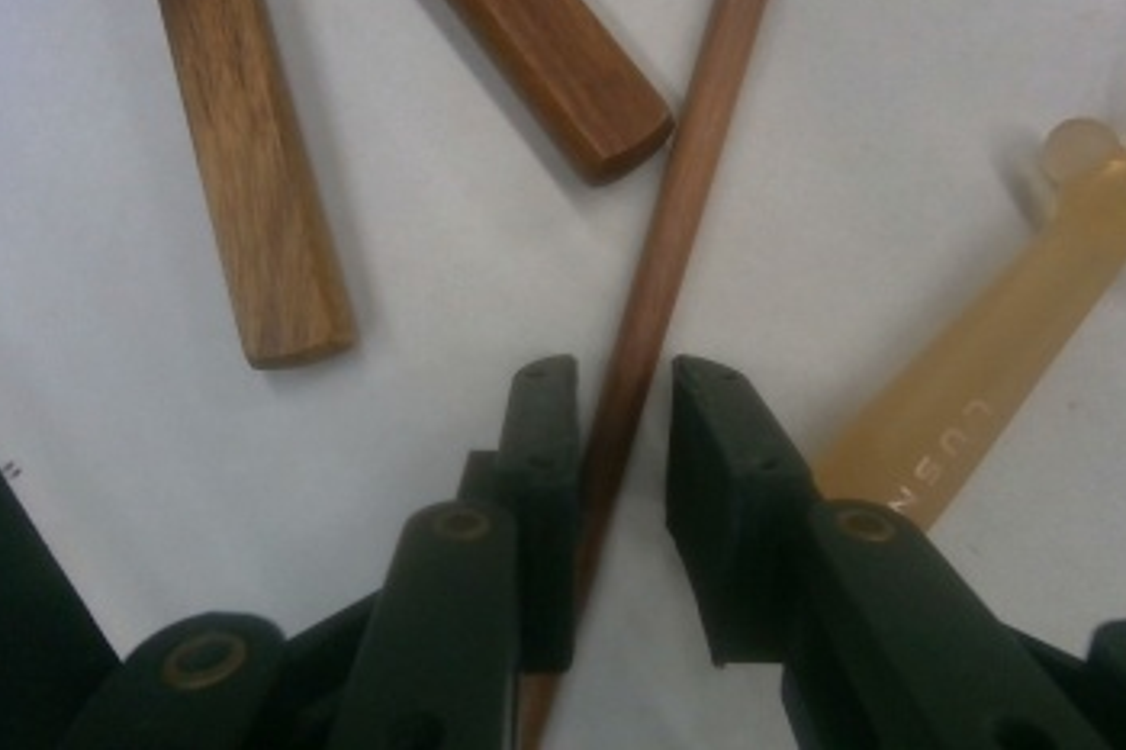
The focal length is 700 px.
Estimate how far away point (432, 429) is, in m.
0.114
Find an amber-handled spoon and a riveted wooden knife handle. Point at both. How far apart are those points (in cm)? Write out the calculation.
Amber-handled spoon: pixel (912, 449), depth ≈ 9.5 cm
Riveted wooden knife handle: pixel (291, 304), depth ≈ 10.3 cm
Gap in the image plane ≈ 9.0 cm
Depth gap = 10.3 − 9.5 = 0.8 cm
Total distance = √(gap in the image plane² + depth gap²) = √(9.0² + 0.8²) = 9.0 cm
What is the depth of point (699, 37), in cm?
11.0
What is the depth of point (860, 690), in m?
0.054
